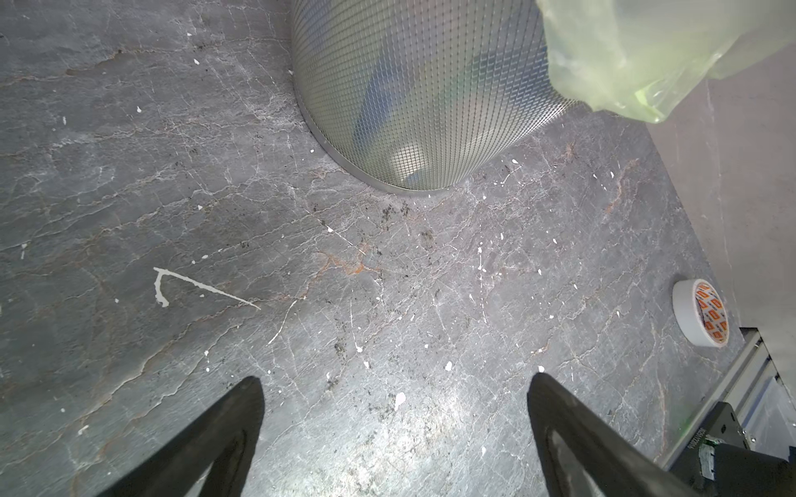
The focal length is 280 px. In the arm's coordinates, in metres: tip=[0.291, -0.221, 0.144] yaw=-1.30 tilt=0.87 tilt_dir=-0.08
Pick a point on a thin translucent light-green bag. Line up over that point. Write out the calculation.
Thin translucent light-green bag: pixel (646, 64)
Spot straight below the gripper: (328, 366)
Error right in the image ≈ 0.074 m
Error up in the image ≈ 0.106 m
Image right, in the arm's axes = (cos(yaw), sin(yaw)) = (cos(-1.30), sin(-1.30)) = (0.267, -0.964)
Image up, in the arm's axes = (-sin(yaw), cos(yaw)) = (0.964, 0.267)
Move = error right × image right + error up × image up = 0.074 × (0.267, -0.964) + 0.106 × (0.964, 0.267) = (0.122, -0.043) m
Target = tip + move = (0.291, -0.221) + (0.122, -0.043) = (0.413, -0.264) m
Distance to move = √(0.122² + (-0.043)²) = 0.129 m
Lined up before the move (within 0.02 m)? 0.129 ≥ 0.02, so no
